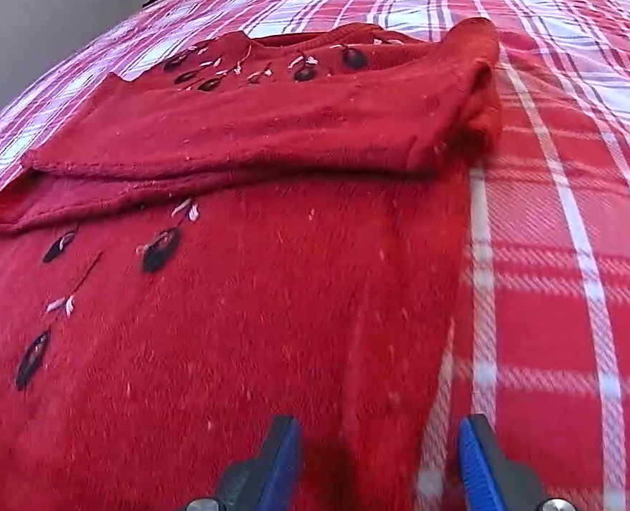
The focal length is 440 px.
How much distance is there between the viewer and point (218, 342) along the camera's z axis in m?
0.156

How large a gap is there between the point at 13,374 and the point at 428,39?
40.5 centimetres

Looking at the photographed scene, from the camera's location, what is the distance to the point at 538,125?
225 millimetres

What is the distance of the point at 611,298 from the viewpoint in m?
0.130

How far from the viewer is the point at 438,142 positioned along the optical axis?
18.2 centimetres

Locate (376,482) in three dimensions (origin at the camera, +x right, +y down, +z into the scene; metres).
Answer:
(0.015, 0.058, 0.102)

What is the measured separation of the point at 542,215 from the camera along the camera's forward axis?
0.167 m

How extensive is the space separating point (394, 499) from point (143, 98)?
390mm

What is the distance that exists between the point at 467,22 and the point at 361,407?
289 millimetres

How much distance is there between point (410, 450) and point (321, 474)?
0.027 metres

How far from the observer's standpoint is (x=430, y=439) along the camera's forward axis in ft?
0.386

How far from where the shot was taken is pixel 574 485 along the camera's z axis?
0.095 m

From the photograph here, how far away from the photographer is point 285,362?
0.142 metres

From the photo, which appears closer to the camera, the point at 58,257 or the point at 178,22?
the point at 58,257

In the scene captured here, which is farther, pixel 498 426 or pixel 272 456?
pixel 498 426

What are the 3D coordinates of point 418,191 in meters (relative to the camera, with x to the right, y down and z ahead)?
(0.043, -0.028, 0.181)

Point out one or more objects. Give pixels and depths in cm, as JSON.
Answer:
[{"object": "sweater", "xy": [194, 320], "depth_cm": 16.7}]

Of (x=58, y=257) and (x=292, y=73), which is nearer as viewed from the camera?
(x=58, y=257)
